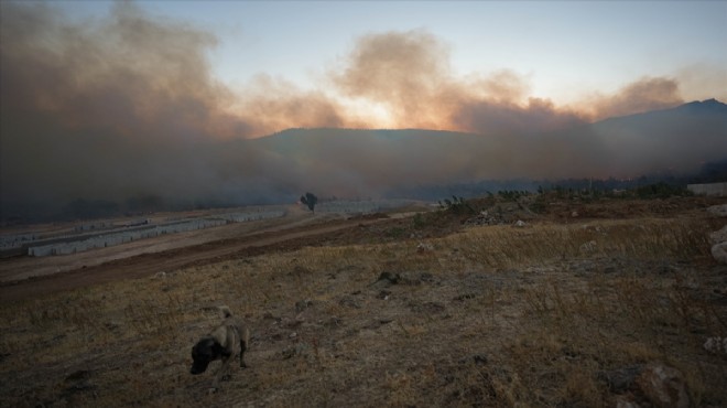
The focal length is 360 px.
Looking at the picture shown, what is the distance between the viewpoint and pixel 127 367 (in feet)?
25.0

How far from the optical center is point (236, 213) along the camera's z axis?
68.7 meters

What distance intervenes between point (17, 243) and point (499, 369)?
5941 centimetres

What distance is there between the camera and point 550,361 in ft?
17.4

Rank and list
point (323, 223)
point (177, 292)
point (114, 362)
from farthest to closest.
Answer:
point (323, 223)
point (177, 292)
point (114, 362)

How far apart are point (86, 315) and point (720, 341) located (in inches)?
662

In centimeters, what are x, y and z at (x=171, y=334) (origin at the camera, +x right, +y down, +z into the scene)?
(-495, 336, 936)

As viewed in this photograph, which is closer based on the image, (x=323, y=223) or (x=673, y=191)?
(x=673, y=191)

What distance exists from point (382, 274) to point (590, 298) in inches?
238

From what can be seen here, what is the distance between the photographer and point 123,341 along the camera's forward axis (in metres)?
9.52

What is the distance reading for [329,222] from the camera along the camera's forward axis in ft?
148

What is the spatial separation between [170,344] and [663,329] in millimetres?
10041

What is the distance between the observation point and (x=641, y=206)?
2769 centimetres

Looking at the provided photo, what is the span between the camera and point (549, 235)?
17.3 meters

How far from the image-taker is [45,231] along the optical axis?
189ft

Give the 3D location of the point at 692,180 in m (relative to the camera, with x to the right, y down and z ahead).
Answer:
(63.41, -4.57, 70.12)

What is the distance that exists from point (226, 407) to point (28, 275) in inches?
1302

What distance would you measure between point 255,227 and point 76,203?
57.4 m

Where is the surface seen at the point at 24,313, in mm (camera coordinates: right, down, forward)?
(-13907, 4500, 14930)

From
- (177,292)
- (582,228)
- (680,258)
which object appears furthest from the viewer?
(582,228)

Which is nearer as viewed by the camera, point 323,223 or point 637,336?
point 637,336

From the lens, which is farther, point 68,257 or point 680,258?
point 68,257

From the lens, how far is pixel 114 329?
35.7 ft
